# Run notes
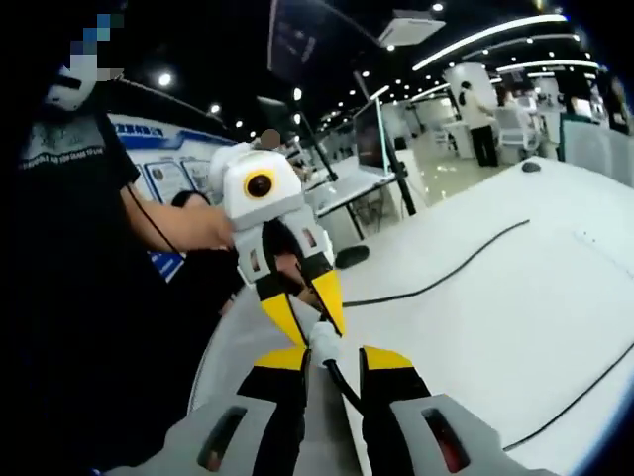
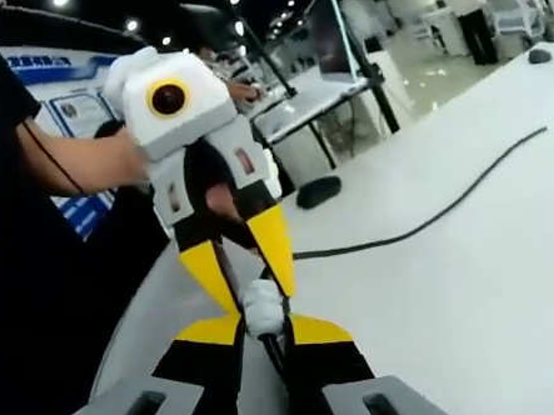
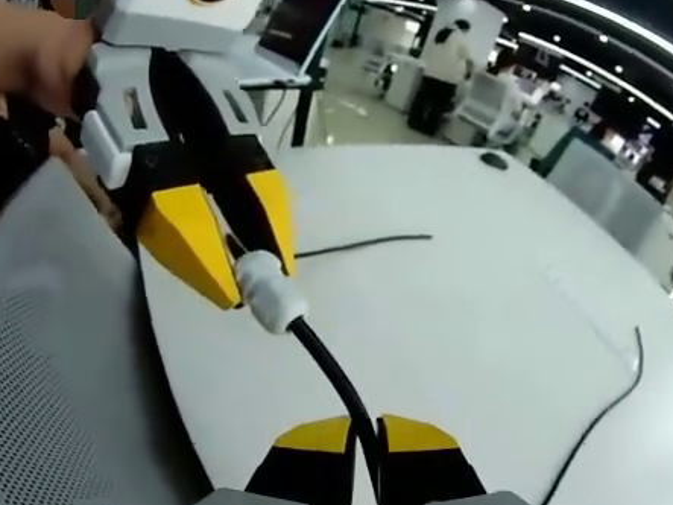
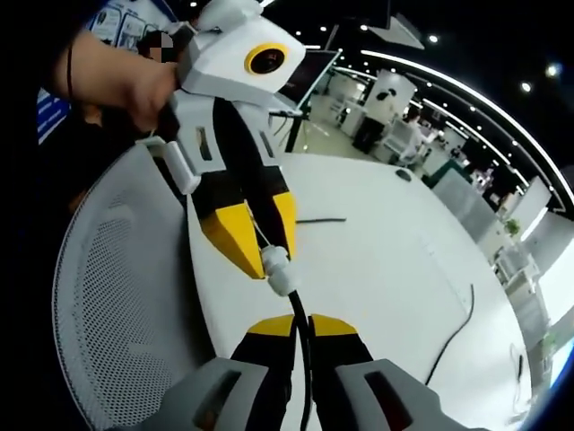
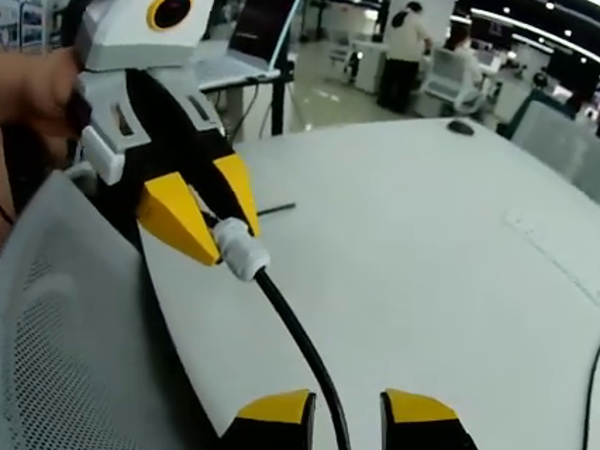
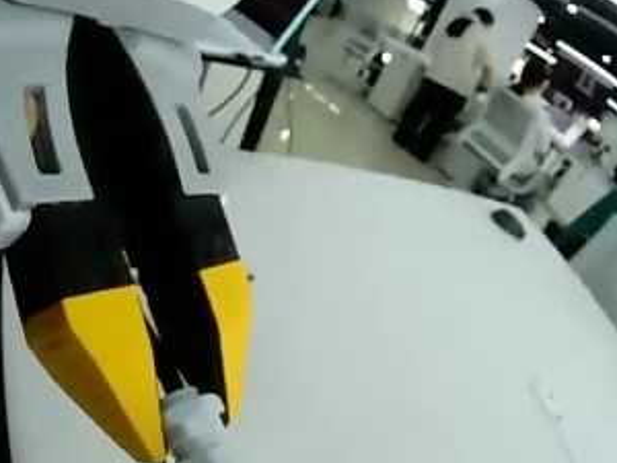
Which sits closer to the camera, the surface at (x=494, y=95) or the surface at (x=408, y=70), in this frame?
surface at (x=494, y=95)

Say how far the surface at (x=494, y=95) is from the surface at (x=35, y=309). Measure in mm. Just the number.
3276

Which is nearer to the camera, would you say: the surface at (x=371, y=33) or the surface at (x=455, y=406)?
surface at (x=455, y=406)

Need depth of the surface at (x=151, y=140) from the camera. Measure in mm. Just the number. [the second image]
157

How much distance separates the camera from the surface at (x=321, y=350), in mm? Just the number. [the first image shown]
120

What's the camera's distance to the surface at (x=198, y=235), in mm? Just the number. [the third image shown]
110

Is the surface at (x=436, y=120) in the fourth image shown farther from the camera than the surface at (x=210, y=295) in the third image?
yes

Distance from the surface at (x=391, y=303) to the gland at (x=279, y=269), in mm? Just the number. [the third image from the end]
321

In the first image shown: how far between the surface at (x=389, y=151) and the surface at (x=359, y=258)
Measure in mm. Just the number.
417

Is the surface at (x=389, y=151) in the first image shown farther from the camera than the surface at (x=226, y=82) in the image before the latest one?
yes

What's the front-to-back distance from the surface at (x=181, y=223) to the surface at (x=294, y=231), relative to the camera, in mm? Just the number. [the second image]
342

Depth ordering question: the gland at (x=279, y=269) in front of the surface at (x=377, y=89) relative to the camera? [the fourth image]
yes

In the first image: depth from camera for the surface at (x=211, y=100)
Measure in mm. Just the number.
2065

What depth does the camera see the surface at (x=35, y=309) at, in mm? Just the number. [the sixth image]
81

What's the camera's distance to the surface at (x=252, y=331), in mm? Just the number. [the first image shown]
303

